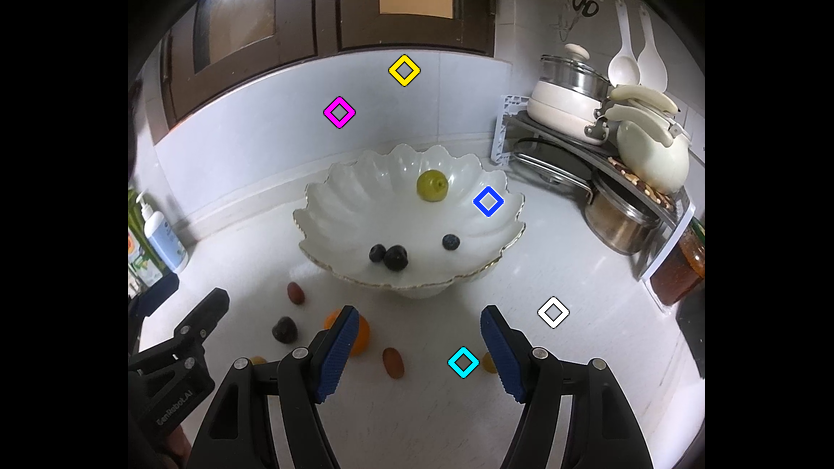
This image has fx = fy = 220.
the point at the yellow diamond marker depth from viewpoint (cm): 30
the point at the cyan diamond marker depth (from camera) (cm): 19
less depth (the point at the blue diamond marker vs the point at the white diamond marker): point at the white diamond marker
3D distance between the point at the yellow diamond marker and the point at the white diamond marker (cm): 44
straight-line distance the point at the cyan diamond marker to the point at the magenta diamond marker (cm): 41
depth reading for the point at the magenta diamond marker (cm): 32
